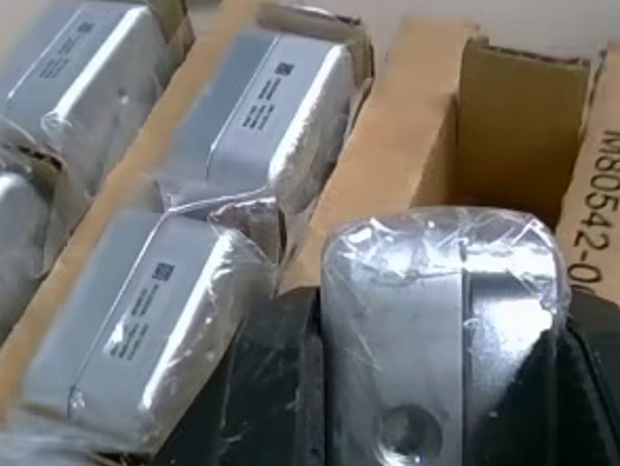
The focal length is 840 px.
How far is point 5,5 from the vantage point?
265 millimetres

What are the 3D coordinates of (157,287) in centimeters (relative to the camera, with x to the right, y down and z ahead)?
(-2.5, 0.9, 13.8)

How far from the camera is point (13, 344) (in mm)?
145

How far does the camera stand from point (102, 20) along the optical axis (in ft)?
0.60

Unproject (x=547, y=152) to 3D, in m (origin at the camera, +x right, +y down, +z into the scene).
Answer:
(0.049, -0.016, 0.171)

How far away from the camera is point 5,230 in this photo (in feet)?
0.52

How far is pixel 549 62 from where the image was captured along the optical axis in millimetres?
156

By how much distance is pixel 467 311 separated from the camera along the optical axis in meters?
0.08

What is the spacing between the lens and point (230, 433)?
0.07 meters

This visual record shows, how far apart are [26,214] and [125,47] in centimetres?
4.4

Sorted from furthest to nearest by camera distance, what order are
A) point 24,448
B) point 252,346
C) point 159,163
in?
point 159,163 → point 24,448 → point 252,346

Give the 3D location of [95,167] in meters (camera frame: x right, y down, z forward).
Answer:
(-0.043, -0.013, 0.170)

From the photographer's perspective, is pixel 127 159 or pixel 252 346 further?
pixel 127 159

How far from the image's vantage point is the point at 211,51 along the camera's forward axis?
0.19 metres

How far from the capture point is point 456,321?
8.1 cm

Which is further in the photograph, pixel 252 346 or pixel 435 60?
pixel 435 60

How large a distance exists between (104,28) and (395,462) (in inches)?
5.24

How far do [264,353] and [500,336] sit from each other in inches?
0.90

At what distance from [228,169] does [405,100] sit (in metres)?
0.04

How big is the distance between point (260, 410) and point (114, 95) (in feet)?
0.40

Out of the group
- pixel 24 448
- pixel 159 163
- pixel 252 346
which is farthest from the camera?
pixel 159 163
